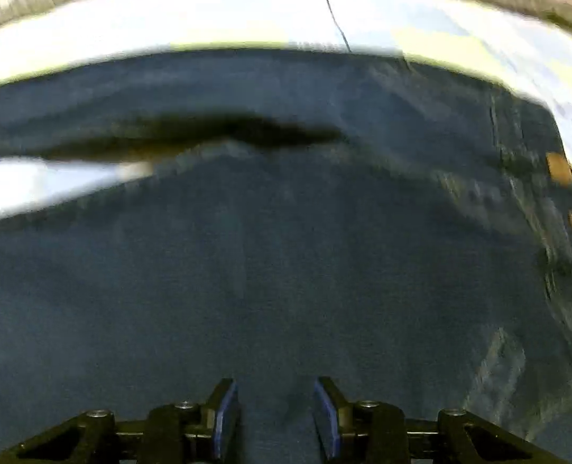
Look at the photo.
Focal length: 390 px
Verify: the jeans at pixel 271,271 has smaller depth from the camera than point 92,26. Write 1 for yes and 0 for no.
1

